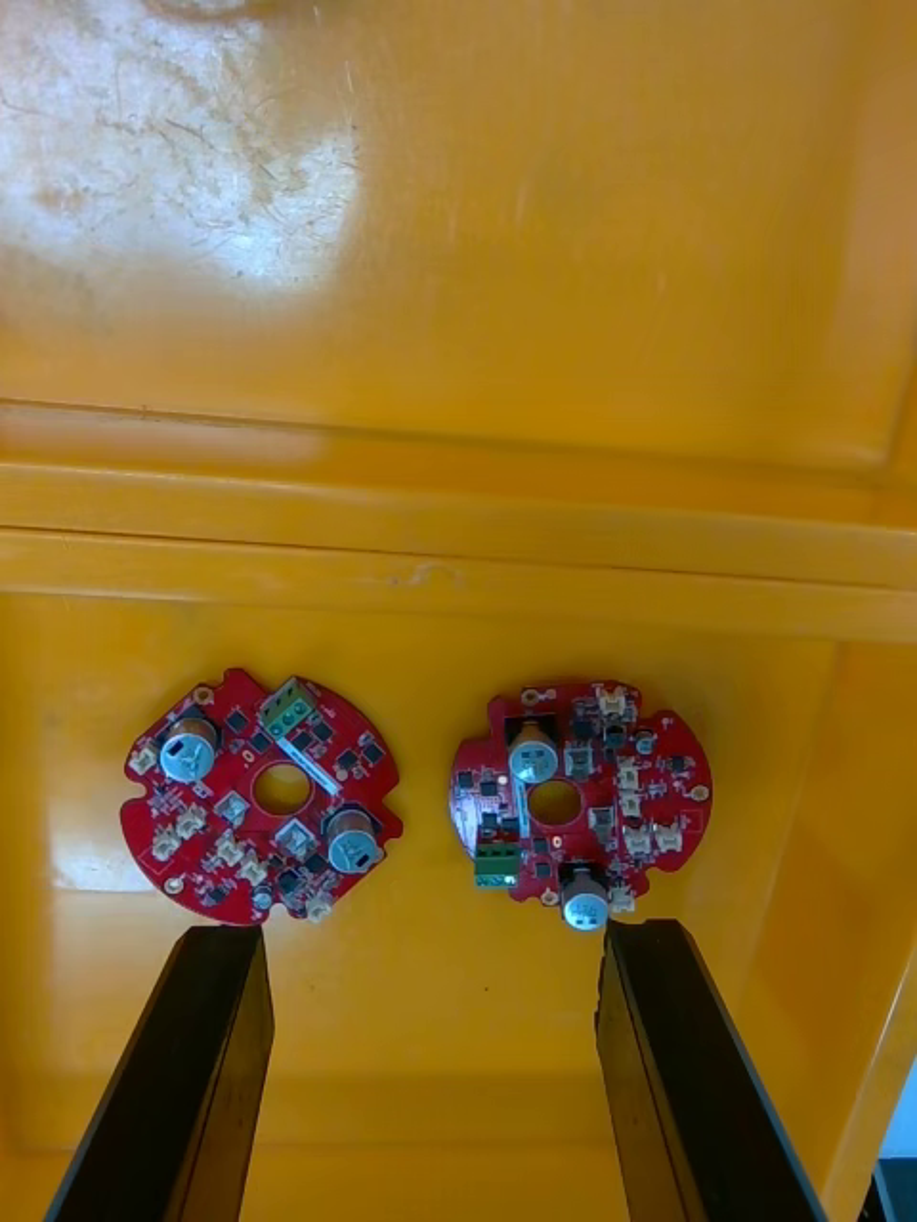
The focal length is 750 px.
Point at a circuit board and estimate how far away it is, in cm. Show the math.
Position in the image: (199, 825)
Edges: (166, 892), (352, 706)
Size in the image = √((352 − 166)² + (892 − 706)²) = 263 px
True size ≈ 9.1 cm
Distance from the camera = focal length × true size / size in the image = 750 × 9.1 / 263 = 26.0 cm
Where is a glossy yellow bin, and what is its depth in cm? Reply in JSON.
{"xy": [419, 367], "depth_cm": 22.3}
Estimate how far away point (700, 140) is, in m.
0.21
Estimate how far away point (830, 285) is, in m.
0.22
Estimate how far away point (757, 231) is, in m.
0.22
